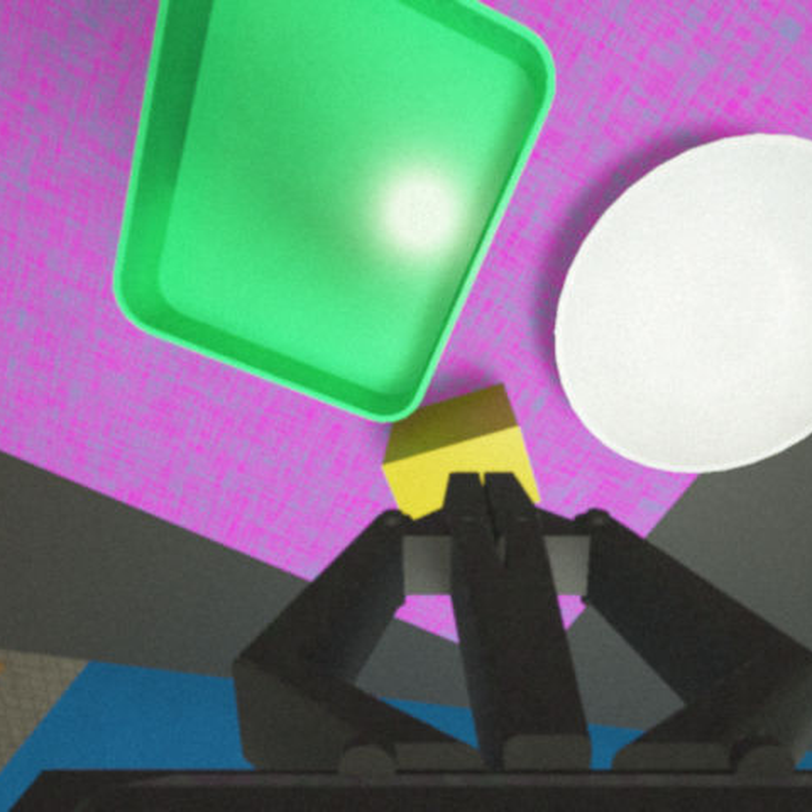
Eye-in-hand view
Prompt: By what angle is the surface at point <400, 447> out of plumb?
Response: 0 degrees

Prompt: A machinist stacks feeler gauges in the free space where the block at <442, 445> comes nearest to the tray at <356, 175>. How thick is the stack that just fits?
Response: 1.0 centimeters

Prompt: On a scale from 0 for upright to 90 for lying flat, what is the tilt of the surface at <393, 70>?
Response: 90 degrees

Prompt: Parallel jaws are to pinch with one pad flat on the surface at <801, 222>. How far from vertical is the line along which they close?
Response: 32 degrees

